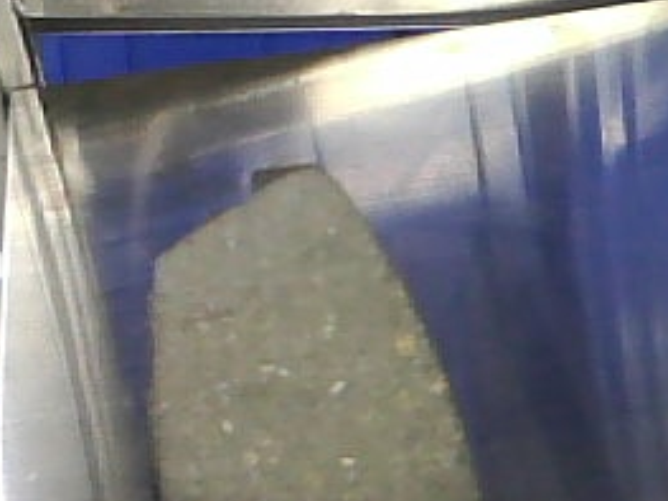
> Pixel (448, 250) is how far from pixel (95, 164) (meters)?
I'd say 0.161 meters.
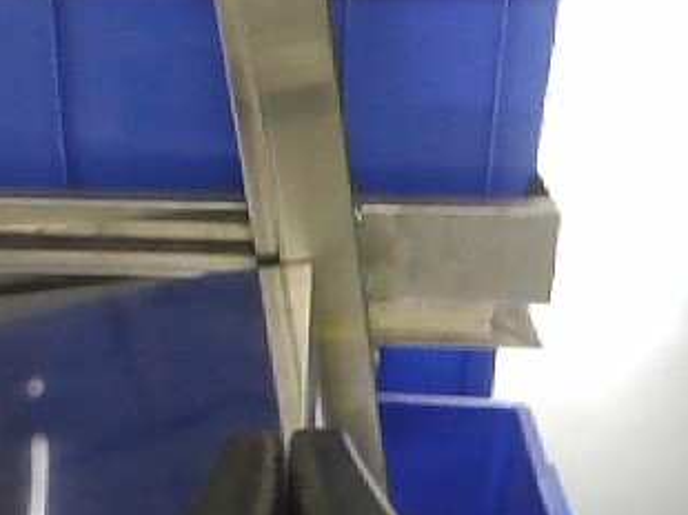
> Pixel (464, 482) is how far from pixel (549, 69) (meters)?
I'd say 0.731 meters.
